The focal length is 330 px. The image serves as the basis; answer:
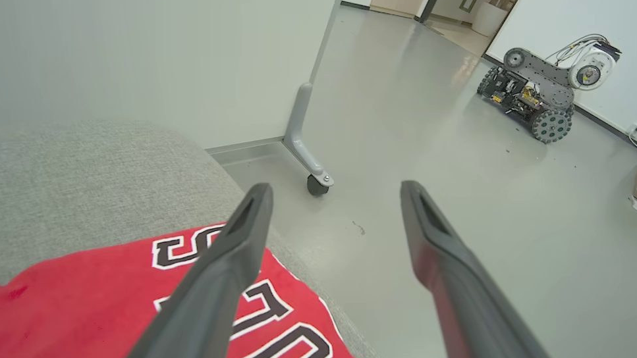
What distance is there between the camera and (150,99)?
594mm

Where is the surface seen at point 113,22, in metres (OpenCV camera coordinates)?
(-0.309, -0.236, 0.476)

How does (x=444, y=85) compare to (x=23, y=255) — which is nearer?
(x=23, y=255)

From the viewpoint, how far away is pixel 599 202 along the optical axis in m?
1.523

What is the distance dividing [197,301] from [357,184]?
3.253ft

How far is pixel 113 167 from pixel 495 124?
2035 millimetres

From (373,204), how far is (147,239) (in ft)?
2.753

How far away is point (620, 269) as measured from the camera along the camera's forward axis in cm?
117.1

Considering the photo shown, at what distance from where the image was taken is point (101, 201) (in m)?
0.233

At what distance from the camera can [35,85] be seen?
1.520 feet

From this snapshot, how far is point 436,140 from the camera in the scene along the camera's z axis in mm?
1475

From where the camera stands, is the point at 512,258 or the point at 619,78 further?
the point at 619,78

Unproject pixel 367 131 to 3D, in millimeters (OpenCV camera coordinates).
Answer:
(200, -197, 1331)

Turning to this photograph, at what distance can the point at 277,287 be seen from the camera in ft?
0.681

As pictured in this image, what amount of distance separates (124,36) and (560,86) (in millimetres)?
2117

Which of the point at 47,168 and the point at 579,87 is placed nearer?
the point at 47,168

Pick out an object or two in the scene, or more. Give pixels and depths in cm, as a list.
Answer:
- red lettered jersey (66, 326): 15.1 cm

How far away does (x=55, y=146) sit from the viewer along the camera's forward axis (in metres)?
0.262
